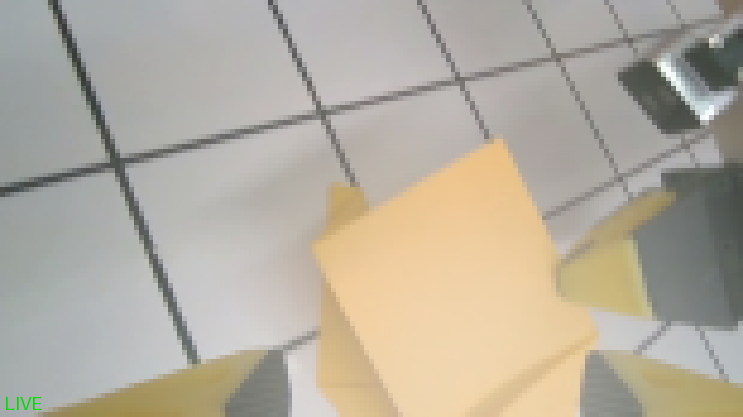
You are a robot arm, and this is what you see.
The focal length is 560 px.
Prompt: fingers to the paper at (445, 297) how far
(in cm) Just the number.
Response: 13.5

